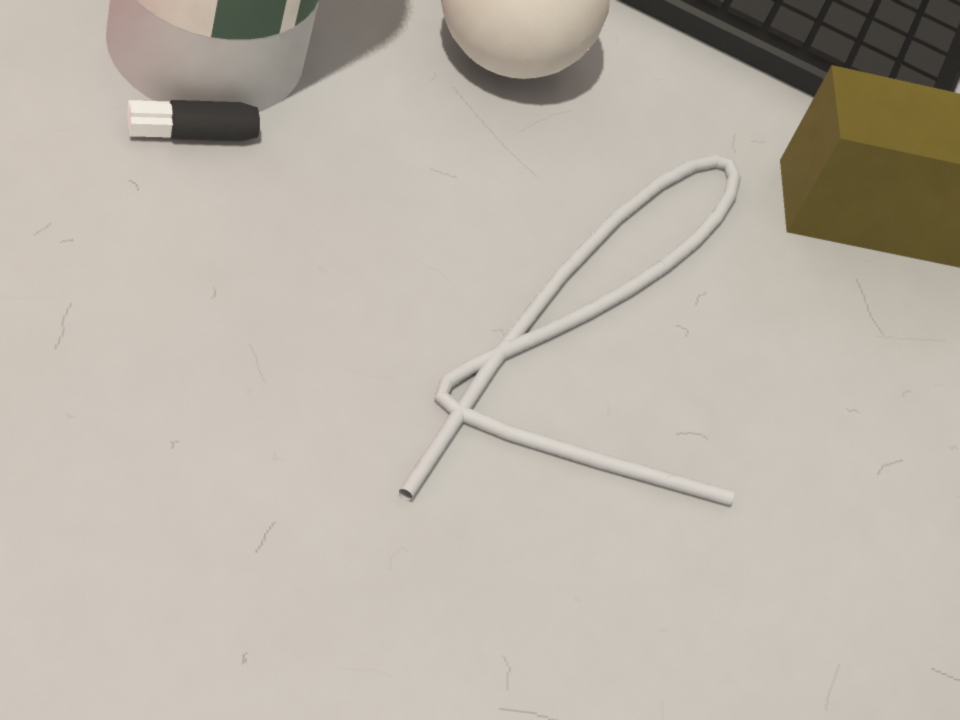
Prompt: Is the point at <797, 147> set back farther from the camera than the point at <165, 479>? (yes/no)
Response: yes

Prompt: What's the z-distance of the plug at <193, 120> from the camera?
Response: approx. 66.2cm

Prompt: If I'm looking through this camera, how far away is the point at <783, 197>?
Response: approx. 73.3cm

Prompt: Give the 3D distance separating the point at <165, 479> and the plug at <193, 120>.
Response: approx. 14.9cm

